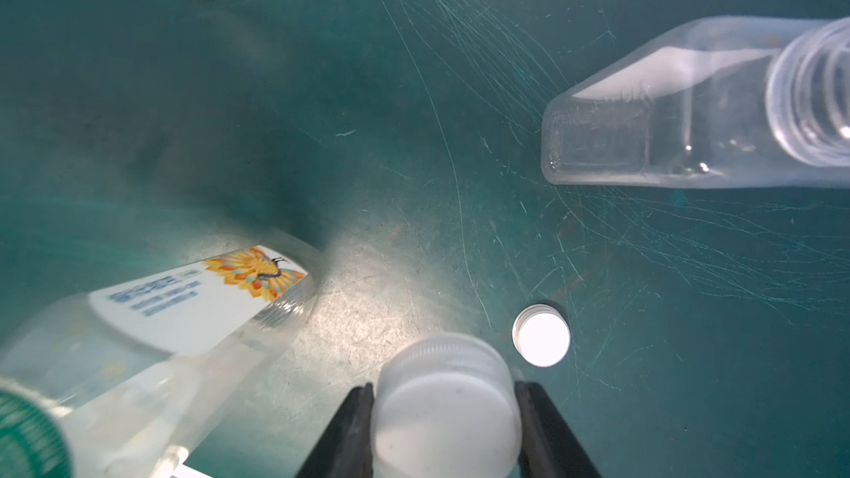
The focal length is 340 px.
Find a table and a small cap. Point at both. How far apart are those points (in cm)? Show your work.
Table: pixel (315, 112), depth ≈ 24.0 cm
Small cap: pixel (540, 334), depth ≈ 25.3 cm
Difference in the image plane ≈ 22.2 cm
Depth difference = 25.3 - 24.0 = 1.3 cm
Distance = sqrt(difference in the image plane^2 + depth difference^2) = sqrt(22.2^2 + 1.3^2) = 22.2 cm
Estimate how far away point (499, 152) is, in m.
0.251
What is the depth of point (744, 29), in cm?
12.1
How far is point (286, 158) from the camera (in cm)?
24.0
